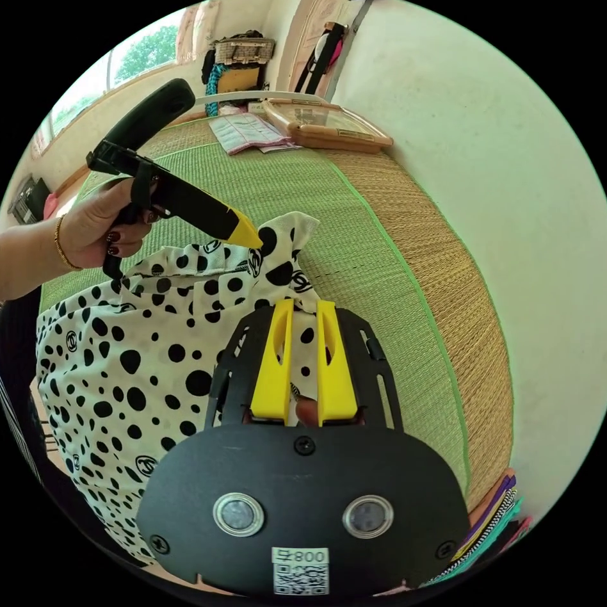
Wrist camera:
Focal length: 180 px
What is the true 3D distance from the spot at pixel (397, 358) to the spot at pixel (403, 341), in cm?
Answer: ~2.8 cm
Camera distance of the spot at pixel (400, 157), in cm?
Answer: ~42.4 cm
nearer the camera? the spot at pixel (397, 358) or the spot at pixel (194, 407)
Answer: the spot at pixel (194, 407)
